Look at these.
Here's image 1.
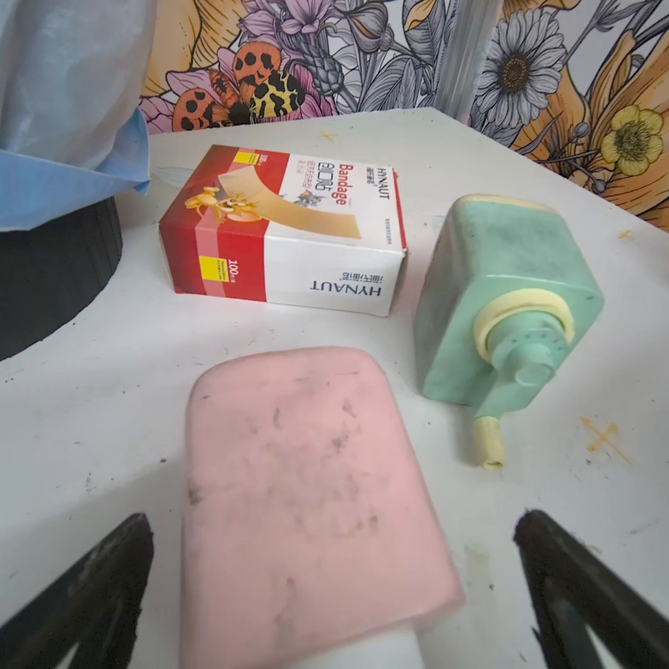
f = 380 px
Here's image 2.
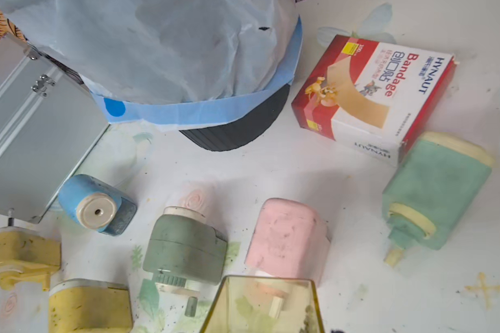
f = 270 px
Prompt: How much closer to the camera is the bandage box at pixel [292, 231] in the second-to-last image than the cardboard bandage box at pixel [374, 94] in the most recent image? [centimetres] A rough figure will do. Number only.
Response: 7

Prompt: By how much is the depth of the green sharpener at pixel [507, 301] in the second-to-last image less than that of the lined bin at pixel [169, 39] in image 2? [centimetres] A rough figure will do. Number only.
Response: 8

